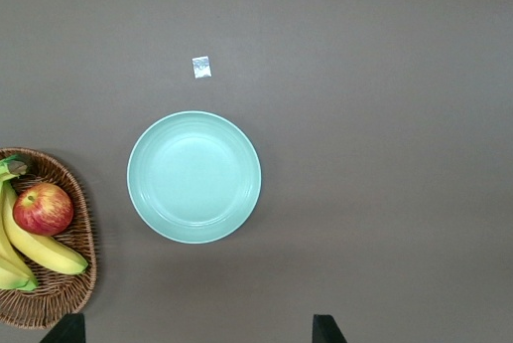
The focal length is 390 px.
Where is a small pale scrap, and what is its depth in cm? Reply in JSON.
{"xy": [201, 68], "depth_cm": 57.4}
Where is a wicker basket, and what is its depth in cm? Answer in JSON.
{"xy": [53, 307], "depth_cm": 60.4}
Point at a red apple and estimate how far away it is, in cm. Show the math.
Pixel: (43, 209)
Edges: (18, 196), (69, 222)
Size in pixels = sqrt((69 - 18)^2 + (222 - 196)^2) = 57 px
Real size: about 7.8 cm
Distance from the camera = focal length * real size / size in pixels = 390 * 7.8 / 57 = 53.4 cm
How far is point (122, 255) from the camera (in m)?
0.609
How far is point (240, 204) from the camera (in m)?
0.586
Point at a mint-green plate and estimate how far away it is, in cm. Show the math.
Pixel: (194, 176)
Edges: (127, 177), (261, 177)
Size in pixels = 261 - 127 = 134 px
Real size: about 19.9 cm
Distance from the camera = focal length * real size / size in pixels = 390 * 19.9 / 134 = 57.9 cm
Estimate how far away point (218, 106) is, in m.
0.582
